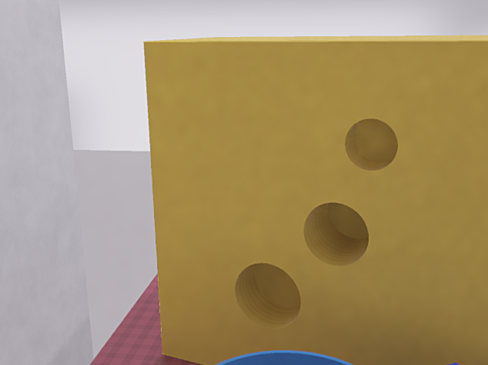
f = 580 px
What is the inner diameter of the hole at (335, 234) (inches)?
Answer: 1.2
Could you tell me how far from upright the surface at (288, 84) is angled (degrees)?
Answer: 0
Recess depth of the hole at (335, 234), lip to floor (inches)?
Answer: 1.5
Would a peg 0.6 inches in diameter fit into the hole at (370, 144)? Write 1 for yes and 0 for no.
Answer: 1
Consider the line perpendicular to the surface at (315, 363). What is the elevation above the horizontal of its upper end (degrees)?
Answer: 1
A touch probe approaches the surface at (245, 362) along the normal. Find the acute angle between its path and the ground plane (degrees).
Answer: 1
